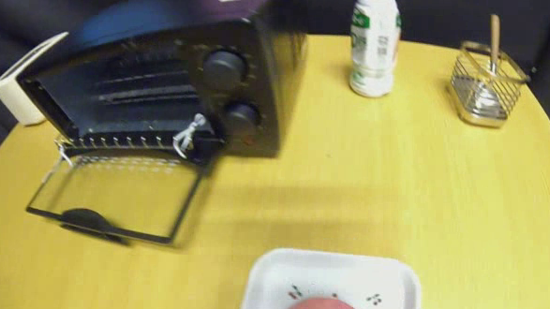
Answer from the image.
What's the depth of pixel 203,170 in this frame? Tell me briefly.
It's 32.5 centimetres away.
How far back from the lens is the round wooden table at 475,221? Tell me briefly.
Close to 26.3 centimetres.
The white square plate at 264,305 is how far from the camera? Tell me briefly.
Roughly 24.2 centimetres.
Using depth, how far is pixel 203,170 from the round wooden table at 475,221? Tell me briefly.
It's about 29.6 centimetres.
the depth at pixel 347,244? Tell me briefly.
27.2 centimetres.
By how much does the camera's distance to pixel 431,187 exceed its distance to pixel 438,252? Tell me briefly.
Around 5.4 centimetres deeper.
